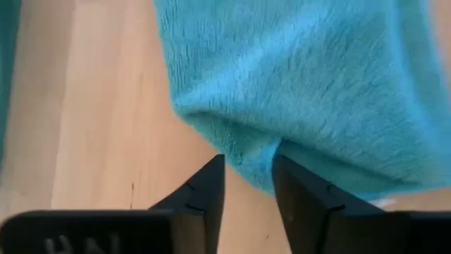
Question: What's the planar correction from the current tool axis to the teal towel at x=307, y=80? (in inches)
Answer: To line the gripper up with the teal towel at x=307, y=80 in its own frame, it should move 1.4 inches to the right and 1.5 inches up.

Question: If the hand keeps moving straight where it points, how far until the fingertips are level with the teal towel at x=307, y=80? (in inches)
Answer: The forward offset of the teal towel at x=307, y=80 from the gripper's fingertips along the gripper's axis is 1.3 inches.

